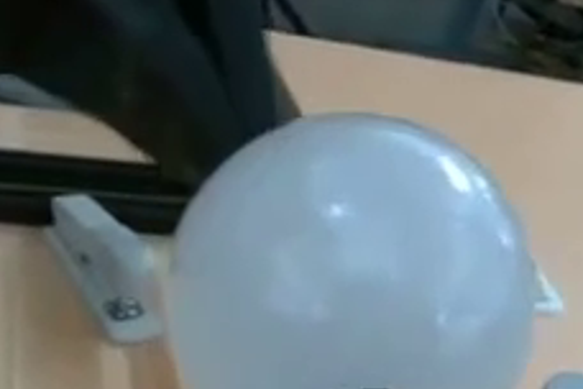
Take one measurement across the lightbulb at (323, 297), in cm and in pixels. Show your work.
True span ≈ 5.4 cm
Edge pixels: (176, 342), (524, 238)
Apparent span = √((524 - 176)² + (342 - 238)²) = 363 px
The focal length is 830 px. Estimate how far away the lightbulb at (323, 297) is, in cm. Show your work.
Depth = focal length × true span / apparent span = 830 × 5.4 / 363 = 12.3 cm
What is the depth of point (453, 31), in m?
3.51
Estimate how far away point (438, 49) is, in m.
3.35
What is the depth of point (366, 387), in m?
0.12
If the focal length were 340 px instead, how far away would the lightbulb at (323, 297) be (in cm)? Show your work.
Depth = focal length × true span / apparent span = 340 × 5.4 / 363 = 5.1 cm
